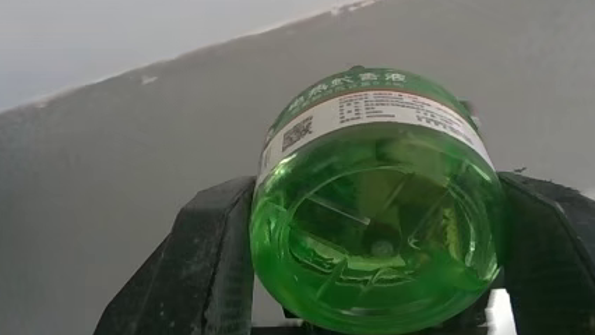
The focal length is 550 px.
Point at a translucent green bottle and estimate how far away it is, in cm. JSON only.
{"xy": [379, 215], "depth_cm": 9.3}
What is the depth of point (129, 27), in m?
0.504
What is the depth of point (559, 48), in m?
0.761
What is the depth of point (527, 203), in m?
0.084
